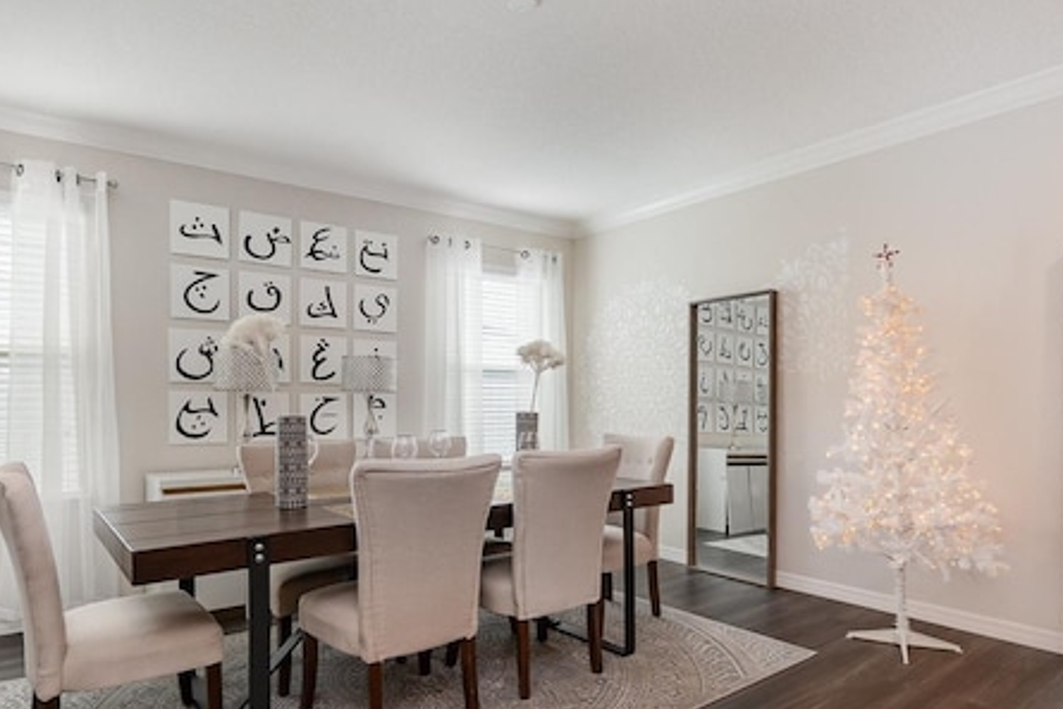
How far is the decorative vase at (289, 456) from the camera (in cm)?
275.8
